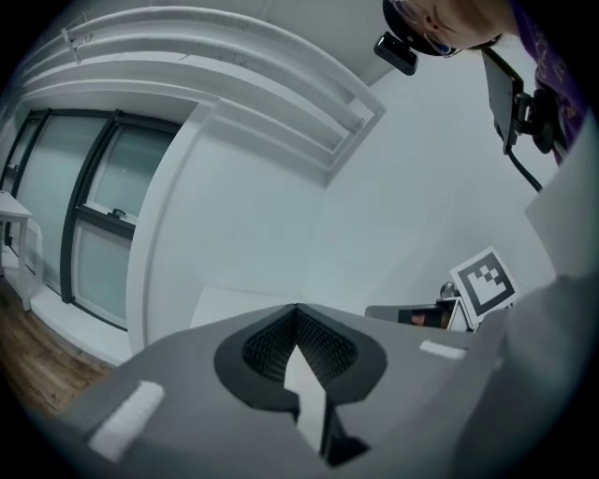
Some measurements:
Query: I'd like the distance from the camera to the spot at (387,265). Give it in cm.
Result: Depth: 51.4 cm.
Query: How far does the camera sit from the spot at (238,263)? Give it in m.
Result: Its depth is about 0.762 m.
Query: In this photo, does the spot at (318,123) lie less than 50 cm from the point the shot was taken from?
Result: nope
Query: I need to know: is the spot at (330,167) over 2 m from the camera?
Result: nope
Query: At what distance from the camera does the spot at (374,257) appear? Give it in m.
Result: I'd estimate 0.572 m.
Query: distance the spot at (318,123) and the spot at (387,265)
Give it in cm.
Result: I get 109.0 cm.
